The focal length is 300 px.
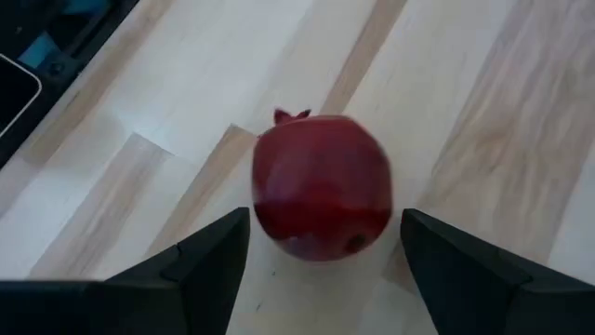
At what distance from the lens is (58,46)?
0.160 m

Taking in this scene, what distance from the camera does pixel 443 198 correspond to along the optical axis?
0.360 feet

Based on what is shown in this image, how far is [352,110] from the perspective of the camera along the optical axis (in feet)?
0.417

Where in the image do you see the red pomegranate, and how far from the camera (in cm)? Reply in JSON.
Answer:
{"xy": [322, 186], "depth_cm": 8.8}

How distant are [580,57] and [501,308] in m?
0.115

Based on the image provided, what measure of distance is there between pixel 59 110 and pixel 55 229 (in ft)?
0.206

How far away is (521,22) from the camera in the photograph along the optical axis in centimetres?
12.7

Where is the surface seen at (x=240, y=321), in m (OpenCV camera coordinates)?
(-0.021, 0.055, 0.108)

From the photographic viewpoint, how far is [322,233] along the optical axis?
0.292 ft

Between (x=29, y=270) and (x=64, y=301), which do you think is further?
(x=29, y=270)

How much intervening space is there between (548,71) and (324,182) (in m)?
0.105

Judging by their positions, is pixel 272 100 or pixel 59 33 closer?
pixel 272 100

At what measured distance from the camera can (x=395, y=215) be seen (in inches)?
4.36

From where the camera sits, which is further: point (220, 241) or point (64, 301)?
point (220, 241)

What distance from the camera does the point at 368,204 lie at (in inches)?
3.58

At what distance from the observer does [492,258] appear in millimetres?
68

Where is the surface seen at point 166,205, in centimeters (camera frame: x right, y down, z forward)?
(-5.5, 1.5, 12.7)

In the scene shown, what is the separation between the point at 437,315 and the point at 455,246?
0.024 metres
